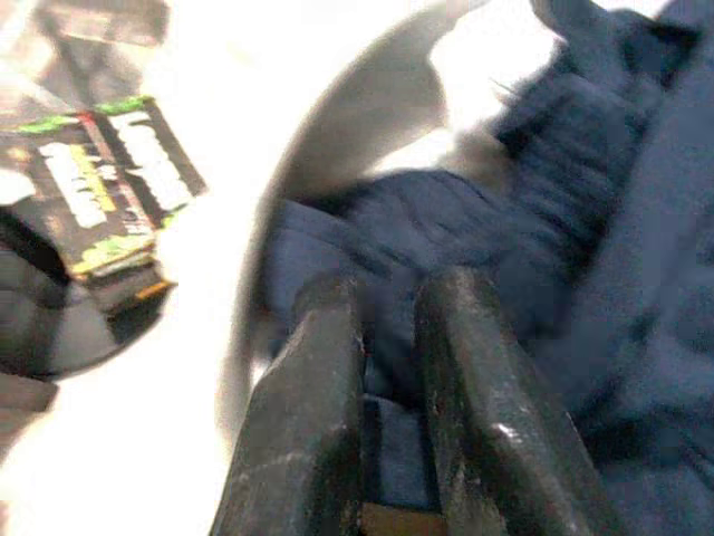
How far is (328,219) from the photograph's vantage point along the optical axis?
0.14m

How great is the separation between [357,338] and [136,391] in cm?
71.1

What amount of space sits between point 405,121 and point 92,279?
1.725 feet

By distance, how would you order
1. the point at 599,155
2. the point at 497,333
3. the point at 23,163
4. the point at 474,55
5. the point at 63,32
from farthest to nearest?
the point at 63,32 → the point at 23,163 → the point at 474,55 → the point at 599,155 → the point at 497,333

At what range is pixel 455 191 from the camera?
15.7 centimetres

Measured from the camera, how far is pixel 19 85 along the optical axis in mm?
664

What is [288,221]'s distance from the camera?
13.3 centimetres

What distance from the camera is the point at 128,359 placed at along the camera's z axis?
2.243 ft

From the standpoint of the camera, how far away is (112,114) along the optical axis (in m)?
0.65

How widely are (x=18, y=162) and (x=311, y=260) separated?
65.0cm

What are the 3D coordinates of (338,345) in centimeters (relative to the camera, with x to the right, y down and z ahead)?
(-0.3, 1.2, 6.7)

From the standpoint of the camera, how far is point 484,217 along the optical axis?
0.14 metres

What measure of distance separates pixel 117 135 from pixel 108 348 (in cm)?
30.9

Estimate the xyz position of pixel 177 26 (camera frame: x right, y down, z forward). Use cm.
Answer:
(-36.8, -49.0, 91.0)

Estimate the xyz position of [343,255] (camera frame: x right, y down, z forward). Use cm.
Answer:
(-0.5, -0.4, 13.3)

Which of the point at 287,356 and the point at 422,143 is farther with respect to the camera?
the point at 422,143

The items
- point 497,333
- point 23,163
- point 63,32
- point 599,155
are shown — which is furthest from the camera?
point 63,32

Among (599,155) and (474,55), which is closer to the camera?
(599,155)

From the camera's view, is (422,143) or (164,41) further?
(164,41)

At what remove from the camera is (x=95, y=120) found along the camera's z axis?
0.64m

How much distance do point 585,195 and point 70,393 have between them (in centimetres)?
75.4

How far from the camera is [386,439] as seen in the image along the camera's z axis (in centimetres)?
10.1

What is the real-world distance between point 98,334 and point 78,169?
9.38 inches
